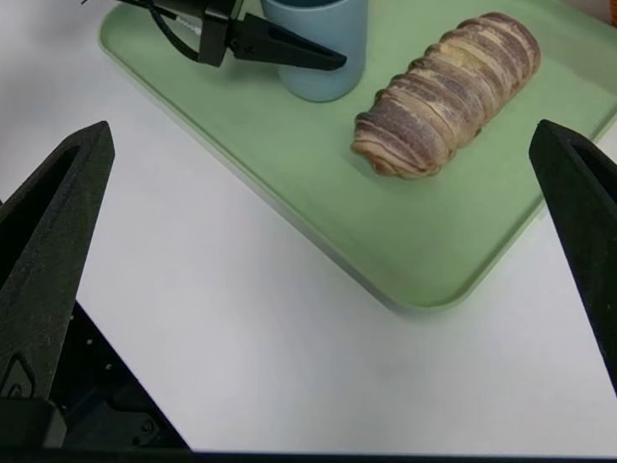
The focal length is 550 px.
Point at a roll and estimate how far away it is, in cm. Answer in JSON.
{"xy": [446, 95], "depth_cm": 36.0}
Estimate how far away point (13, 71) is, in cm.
49.5
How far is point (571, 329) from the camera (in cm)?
32.2
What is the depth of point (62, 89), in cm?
47.5
